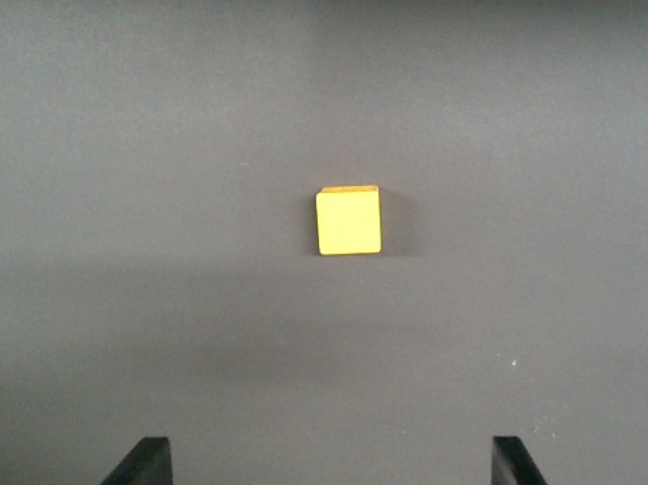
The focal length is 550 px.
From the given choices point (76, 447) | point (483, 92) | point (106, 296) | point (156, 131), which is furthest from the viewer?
point (76, 447)

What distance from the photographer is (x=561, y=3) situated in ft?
1.454

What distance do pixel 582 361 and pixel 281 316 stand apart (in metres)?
0.288

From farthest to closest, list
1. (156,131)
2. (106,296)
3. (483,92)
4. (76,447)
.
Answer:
(76,447) → (106,296) → (156,131) → (483,92)

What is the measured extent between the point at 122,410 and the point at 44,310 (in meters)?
0.124

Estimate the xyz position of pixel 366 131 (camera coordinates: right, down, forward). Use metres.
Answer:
(0.037, -0.096, 0.477)

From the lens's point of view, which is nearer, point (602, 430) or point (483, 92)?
point (483, 92)

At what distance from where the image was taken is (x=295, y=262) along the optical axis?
1.658 ft

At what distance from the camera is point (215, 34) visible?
47.4 cm

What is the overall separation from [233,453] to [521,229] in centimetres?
35.8

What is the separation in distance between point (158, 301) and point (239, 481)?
0.205 m

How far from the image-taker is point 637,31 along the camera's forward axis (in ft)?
1.448

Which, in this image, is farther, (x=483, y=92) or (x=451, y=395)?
(x=451, y=395)

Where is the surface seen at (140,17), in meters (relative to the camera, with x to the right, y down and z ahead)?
(-0.155, -0.191, 0.478)

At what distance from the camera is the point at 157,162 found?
19.69 inches

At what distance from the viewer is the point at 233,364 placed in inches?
20.90

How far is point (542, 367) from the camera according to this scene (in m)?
0.503

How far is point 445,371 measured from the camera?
1.683ft

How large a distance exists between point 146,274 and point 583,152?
0.410 m

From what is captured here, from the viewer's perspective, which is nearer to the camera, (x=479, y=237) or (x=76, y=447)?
(x=479, y=237)

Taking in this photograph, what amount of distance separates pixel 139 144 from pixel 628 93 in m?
0.427

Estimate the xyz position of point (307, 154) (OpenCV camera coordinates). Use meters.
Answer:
(-0.014, -0.077, 0.486)

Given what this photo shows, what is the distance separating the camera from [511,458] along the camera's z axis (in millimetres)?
129
